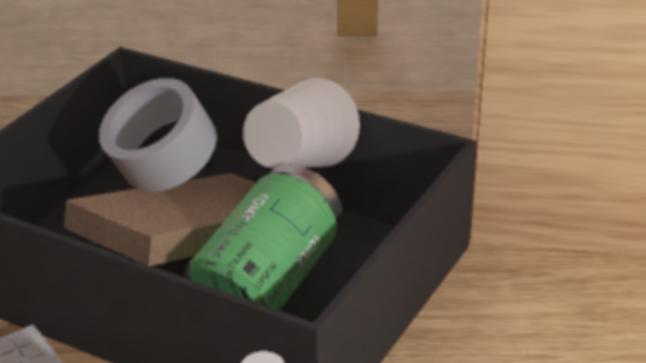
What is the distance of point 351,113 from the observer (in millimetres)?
1158

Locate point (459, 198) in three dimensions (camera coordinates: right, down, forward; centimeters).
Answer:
(12.4, 1.6, 112.8)

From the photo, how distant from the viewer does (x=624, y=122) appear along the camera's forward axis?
3.635ft

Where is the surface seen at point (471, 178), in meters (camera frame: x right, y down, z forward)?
(0.136, -0.003, 1.143)

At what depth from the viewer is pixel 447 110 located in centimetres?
141.2

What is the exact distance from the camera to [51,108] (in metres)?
1.20

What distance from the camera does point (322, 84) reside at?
1.16 metres

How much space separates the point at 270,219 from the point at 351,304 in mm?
121

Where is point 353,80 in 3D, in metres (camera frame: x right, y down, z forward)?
(0.071, -0.237, 2.940)

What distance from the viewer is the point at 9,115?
4.637 ft

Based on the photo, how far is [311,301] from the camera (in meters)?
1.12

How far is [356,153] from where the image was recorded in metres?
1.20

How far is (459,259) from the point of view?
3.864 feet
